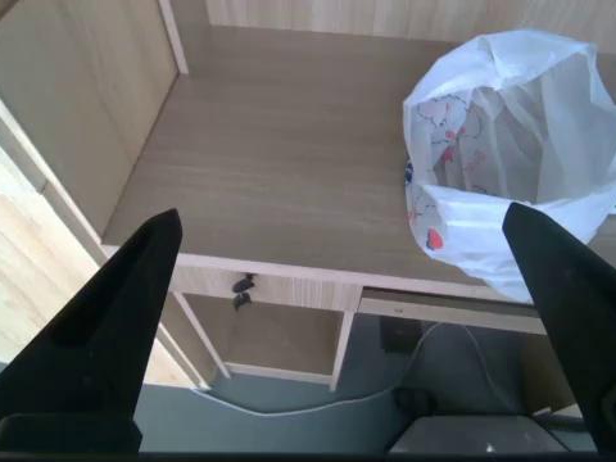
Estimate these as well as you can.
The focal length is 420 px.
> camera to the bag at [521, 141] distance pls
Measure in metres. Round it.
around 0.59 metres
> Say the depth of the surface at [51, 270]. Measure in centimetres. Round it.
around 54 centimetres
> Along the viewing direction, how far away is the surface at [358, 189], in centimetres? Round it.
around 56 centimetres
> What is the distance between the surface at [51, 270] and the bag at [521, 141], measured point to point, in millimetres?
around 646 millimetres
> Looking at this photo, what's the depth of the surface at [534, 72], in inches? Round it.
around 21 inches
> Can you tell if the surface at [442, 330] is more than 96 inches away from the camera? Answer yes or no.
no
